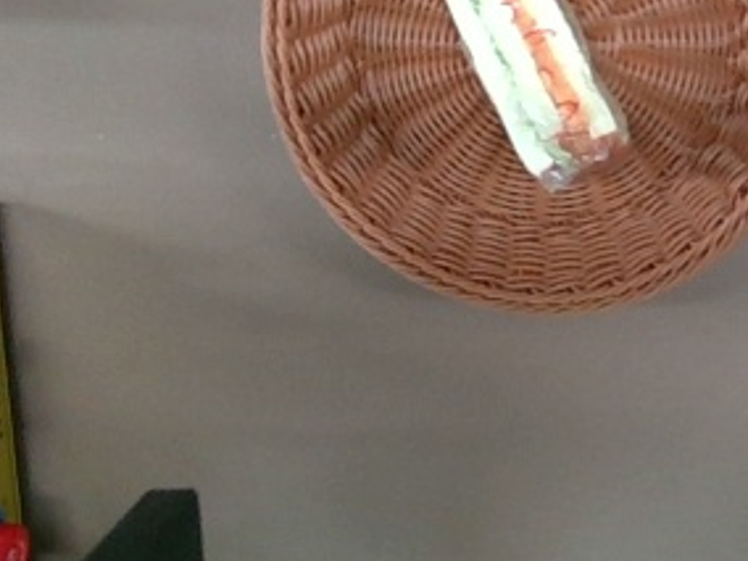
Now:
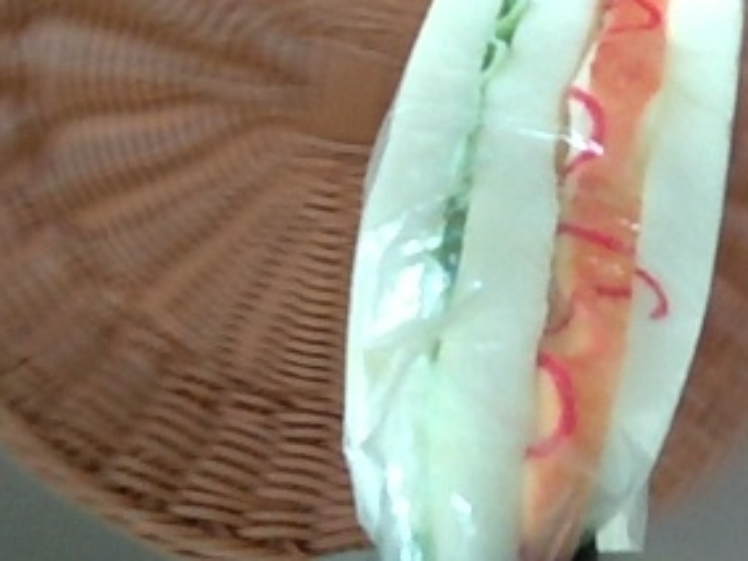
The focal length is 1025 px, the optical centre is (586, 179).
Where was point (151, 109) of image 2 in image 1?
[442, 100]
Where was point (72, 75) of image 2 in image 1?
[395, 100]
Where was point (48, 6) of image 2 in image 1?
[369, 70]
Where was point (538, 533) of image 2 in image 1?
moved
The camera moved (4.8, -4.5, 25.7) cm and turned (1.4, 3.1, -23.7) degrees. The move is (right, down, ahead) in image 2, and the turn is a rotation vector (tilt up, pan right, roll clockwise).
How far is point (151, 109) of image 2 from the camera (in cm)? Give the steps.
In image 1: (442, 100)
Lens distortion: small
Corrected for the turn = (442, 100) rotated by (-1.4, -3.1, 23.7) degrees = (426, 61)
Parallax in x = 426 - 151 = 275 px
Pixels from centre = 426 - 586 = -160 px
Depth = (focal length · move right - pixels from centre · move ahead) / parallax = (1025 · 4.8 - (-160) · 25.7) / 275 = (4920 - (-4112)) / 275 = 9032 / 275 = 32.8 cm
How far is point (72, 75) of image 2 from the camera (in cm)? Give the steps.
In image 1: (395, 100)
Lens distortion: small
Corrected for the turn = (395, 100) rotated by (-1.4, -3.1, 23.7) degrees = (382, 42)
Parallax in x = 382 - 72 = 310 px
Pixels from centre = 382 - 586 = -204 px
Depth = (focal length · move right - pixels from centre · move ahead) / parallax = (1025 · 4.8 - (-204) · 25.7) / 310 = (4920 - (-5242.8)) / 310 = 10162.8 / 310 = 32.8 cm
